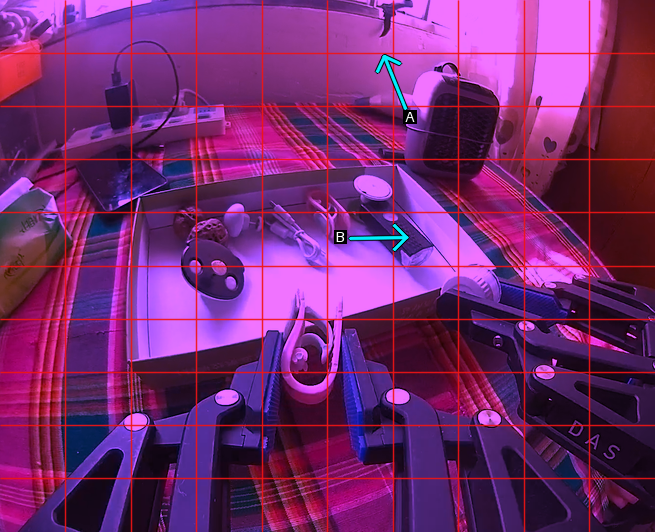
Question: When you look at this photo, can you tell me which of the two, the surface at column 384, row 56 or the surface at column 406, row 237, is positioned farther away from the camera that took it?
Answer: The surface at column 384, row 56

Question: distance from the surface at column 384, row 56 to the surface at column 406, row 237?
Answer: 50.8 centimetres

